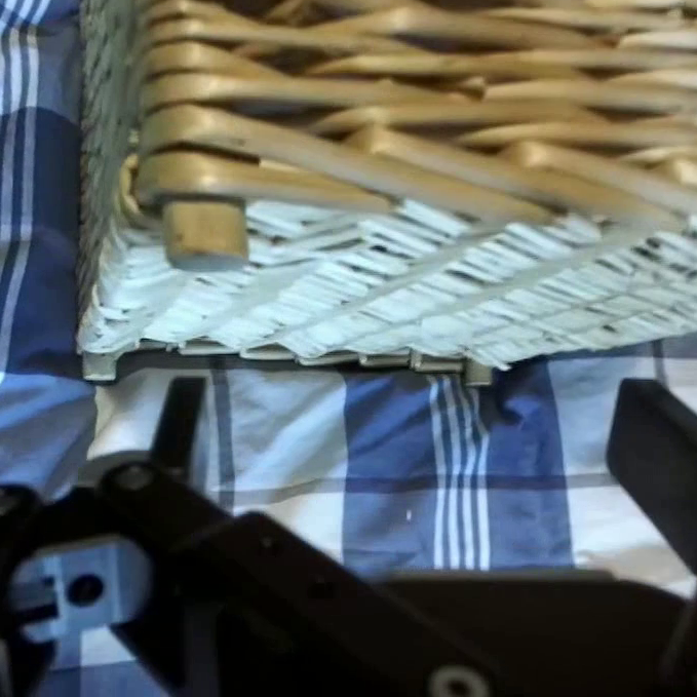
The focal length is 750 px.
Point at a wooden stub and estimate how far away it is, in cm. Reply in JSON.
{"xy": [205, 238], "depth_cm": 15.6}
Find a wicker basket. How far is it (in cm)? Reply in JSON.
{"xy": [489, 161], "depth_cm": 17.1}
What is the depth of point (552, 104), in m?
0.176
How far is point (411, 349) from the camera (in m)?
0.464
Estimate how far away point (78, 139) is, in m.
0.446
